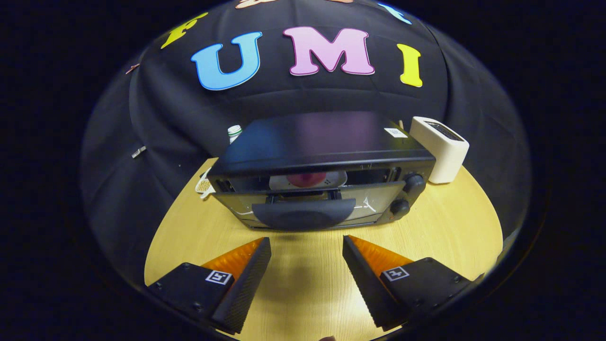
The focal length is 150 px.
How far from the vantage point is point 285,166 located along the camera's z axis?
176 mm

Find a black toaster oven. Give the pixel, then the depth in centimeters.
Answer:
(322, 142), 20.9 centimeters

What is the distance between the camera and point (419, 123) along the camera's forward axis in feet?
1.215

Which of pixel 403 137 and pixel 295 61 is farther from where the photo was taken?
pixel 295 61

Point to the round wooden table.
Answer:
(450, 227)

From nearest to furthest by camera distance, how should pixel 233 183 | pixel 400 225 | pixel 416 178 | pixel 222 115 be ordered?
pixel 416 178
pixel 233 183
pixel 400 225
pixel 222 115

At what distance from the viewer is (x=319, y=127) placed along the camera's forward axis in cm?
25.5

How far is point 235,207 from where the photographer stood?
216 millimetres

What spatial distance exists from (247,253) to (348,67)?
0.731 m

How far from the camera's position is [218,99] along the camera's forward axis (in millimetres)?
511

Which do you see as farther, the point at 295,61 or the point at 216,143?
the point at 216,143

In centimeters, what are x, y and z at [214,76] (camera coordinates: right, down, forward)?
(-39.7, -48.9, 43.1)

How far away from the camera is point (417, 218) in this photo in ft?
0.922

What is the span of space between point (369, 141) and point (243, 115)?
0.587 meters

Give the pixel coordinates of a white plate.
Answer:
(331, 179)

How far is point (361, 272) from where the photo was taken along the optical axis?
86 millimetres

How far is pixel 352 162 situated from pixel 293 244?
0.731 feet

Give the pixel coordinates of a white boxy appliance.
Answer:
(440, 149)

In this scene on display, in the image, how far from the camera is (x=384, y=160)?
166mm

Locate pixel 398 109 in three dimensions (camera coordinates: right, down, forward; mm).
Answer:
(448, -381, 597)

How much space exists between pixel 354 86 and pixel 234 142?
0.570m

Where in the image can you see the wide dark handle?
(303,213)

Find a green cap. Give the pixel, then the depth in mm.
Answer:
(234, 132), 346 mm
